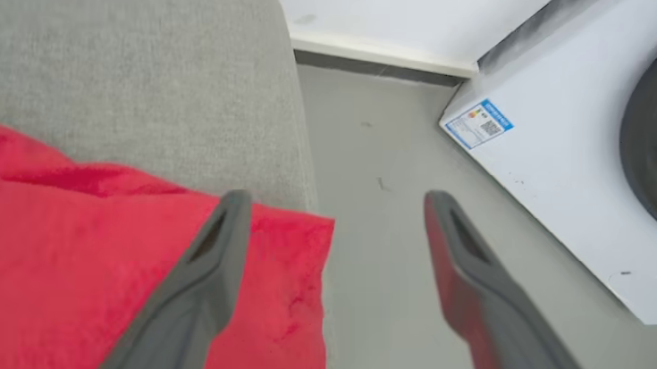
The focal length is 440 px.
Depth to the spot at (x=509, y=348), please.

Approximately 7.0 centimetres.

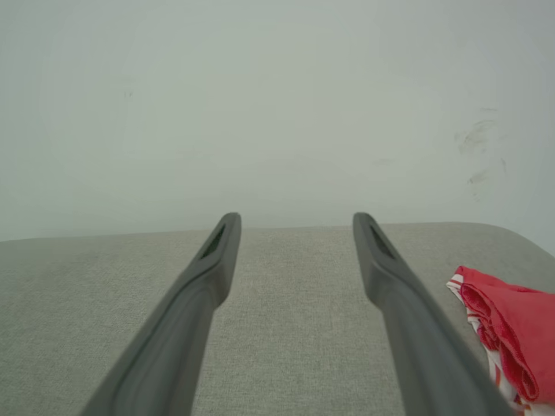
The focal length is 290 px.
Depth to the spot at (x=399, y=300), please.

Approximately 7.3 centimetres.

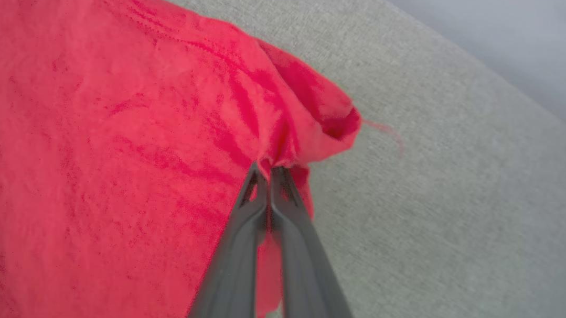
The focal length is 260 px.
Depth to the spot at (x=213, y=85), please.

Approximately 14.6 centimetres.

